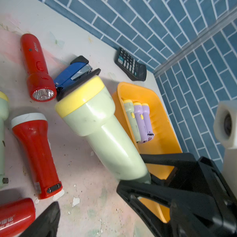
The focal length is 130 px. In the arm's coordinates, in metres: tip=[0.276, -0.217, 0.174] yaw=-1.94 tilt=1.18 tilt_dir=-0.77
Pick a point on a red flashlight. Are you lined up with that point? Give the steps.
Red flashlight: pixel (36, 156)
Going straight down, the gripper lands at: (39, 208)
Offset right in the image ≈ -0.030 m
Offset up in the image ≈ 0.060 m
Image right, in the arm's axes = (cos(yaw), sin(yaw)) = (cos(-1.94), sin(-1.94)) = (-0.361, -0.933)
Image up, in the arm's axes = (-sin(yaw), cos(yaw)) = (0.933, -0.361)
Move = offset right × image right + offset up × image up = -0.030 × (-0.361, -0.933) + 0.060 × (0.933, -0.361) = (0.067, 0.006) m
Goal = tip + move = (0.276, -0.217) + (0.067, 0.006) = (0.343, -0.211) m
Distance to move = √(0.067² + 0.006²) = 0.067 m
Lined up (within 0.02 m)? 0.067 ≥ 0.02, so no
